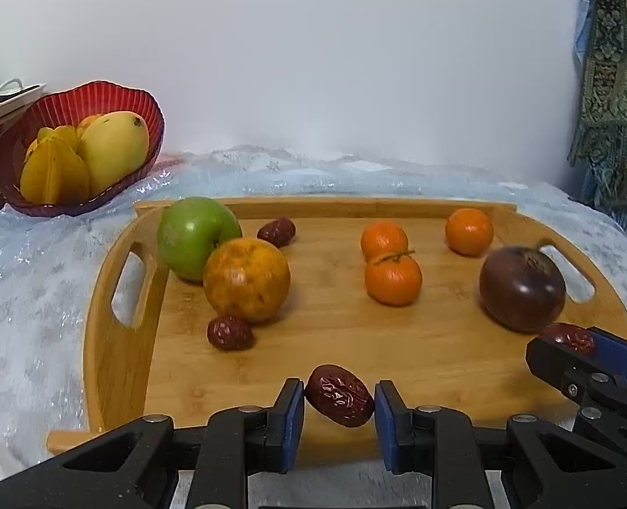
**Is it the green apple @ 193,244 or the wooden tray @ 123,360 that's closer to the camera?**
The wooden tray

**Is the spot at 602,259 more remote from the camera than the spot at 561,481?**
Yes

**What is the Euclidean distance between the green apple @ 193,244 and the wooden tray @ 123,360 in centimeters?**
9.1 cm

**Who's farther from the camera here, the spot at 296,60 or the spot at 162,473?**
The spot at 296,60

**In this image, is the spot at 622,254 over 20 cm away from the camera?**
Yes

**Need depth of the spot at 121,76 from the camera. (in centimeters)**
60.2 cm

